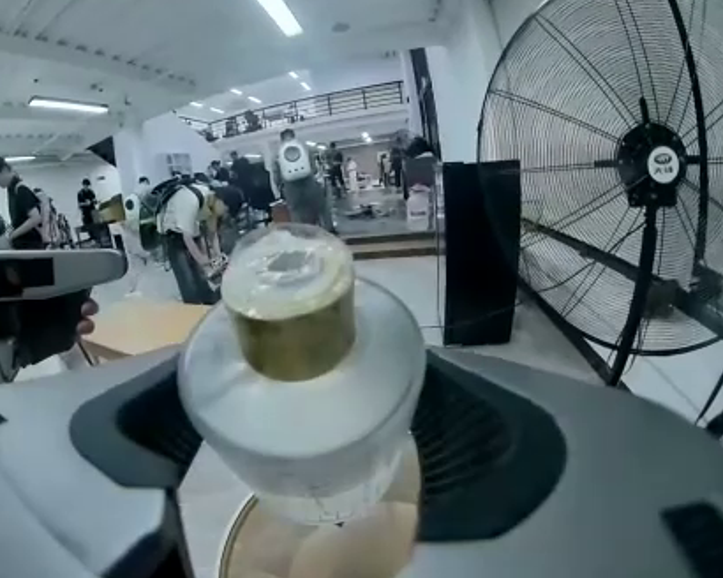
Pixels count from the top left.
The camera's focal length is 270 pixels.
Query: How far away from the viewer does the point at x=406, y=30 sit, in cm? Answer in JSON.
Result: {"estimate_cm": 252.5}
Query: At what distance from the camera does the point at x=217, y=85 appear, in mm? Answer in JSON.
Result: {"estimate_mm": 3040}
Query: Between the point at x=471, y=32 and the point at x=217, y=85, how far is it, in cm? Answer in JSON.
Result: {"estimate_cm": 378.7}
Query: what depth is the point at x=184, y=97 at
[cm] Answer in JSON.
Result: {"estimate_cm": 307.0}
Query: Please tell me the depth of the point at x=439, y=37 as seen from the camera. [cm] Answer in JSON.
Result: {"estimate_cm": 255.7}
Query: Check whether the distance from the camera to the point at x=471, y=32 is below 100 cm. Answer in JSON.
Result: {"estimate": false}
